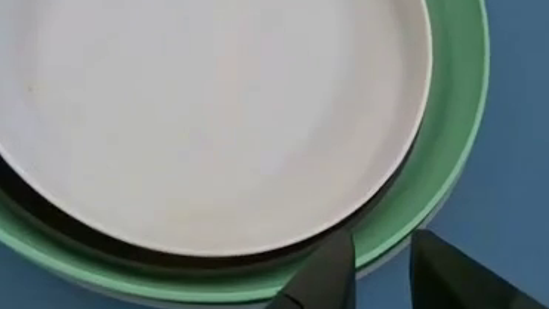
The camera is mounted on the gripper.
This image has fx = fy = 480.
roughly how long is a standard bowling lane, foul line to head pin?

About 18 m (60 ft)

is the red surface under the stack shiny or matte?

The surface is blue, not red.

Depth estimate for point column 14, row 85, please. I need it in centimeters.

19.4

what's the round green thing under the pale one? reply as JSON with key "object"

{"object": "plate"}

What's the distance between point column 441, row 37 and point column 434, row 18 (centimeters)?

1.1

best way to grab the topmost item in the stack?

Pinch the rim, lift level

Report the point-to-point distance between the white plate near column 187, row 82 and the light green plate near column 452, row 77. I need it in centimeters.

12.5

